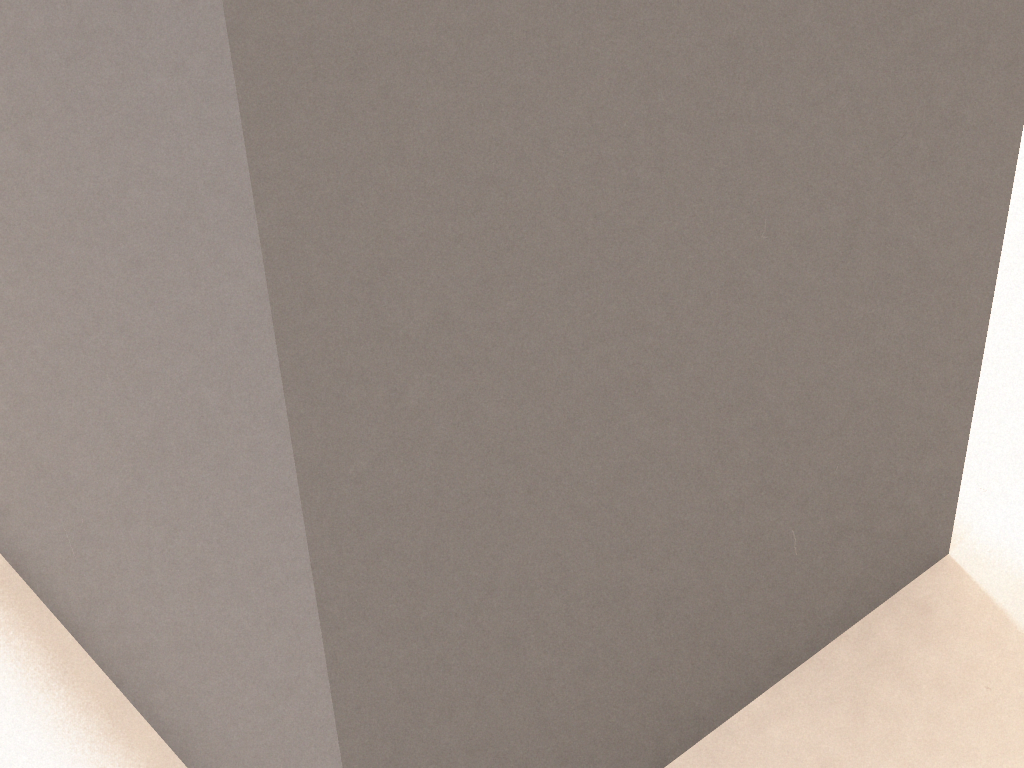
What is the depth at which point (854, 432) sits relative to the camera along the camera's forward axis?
34.8 centimetres

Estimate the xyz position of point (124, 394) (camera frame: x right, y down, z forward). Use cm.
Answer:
(-7.5, 0.2, 28.3)

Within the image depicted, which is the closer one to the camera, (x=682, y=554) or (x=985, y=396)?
(x=682, y=554)

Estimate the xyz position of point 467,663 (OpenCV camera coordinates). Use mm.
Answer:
(-9, 54, 285)

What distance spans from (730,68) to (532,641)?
0.389 ft

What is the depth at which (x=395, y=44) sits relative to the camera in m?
0.210

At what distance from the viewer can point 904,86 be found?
300 mm

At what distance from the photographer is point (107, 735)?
37.2 centimetres

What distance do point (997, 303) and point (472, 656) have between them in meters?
0.307

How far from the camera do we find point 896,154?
309mm

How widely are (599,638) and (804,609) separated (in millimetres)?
80

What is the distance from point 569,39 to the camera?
232 mm

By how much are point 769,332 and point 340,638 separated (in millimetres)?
111

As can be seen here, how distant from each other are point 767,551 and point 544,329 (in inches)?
4.47

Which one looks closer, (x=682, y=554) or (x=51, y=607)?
(x=682, y=554)

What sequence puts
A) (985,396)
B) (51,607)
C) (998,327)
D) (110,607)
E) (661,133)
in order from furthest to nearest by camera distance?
1. (998,327)
2. (985,396)
3. (51,607)
4. (110,607)
5. (661,133)

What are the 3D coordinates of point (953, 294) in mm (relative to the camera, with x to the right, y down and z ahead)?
(106, -21, 352)

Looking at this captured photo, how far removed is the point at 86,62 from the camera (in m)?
0.231

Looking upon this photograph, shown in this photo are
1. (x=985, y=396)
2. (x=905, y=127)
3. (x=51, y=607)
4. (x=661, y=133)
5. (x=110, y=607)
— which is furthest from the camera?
(x=985, y=396)

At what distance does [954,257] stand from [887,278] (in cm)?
2.6

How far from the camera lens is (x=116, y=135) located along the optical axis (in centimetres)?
23.4

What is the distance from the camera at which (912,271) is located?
13.16 inches
